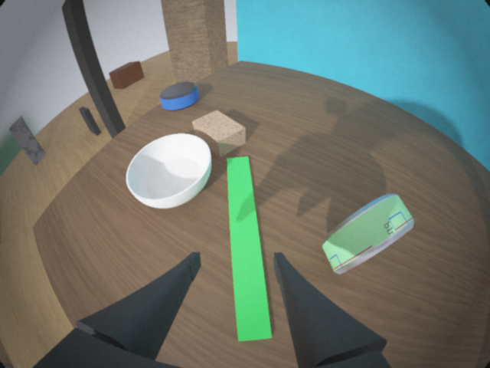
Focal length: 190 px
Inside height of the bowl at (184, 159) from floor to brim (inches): 1.2 inches
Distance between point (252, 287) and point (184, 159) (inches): 7.3 inches
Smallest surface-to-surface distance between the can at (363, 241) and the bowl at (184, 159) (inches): 5.2 inches
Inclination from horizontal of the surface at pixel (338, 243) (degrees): 73 degrees
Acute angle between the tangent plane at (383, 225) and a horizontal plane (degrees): 22 degrees
